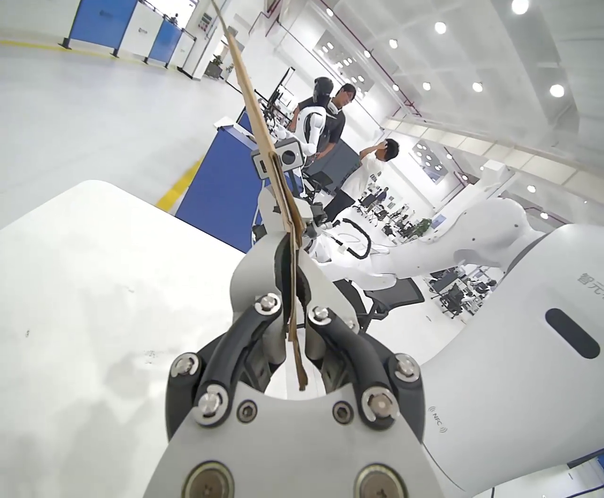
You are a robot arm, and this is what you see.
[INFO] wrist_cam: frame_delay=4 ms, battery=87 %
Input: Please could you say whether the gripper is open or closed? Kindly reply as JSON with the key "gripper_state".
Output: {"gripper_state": "closed"}
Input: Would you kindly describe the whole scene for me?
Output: A robot gripper is in the foreground, with a thin brown strip of material between its jaws and a white surface to the left. Behind it is a bright, spacious indoor area with ceiling lights, blue and white furniture, and desks in the distance. Some people are standing near a humanoid-looking robot in the background, and large white robot parts are on the right.
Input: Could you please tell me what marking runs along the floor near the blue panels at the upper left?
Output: A yellow line runs along the floor there.
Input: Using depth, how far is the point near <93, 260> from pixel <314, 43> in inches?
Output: 330.3 in
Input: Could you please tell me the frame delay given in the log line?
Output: It is 4 ms.
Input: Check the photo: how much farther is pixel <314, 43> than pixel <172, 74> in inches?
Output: 36.5 in
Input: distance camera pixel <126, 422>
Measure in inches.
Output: 11.3 in
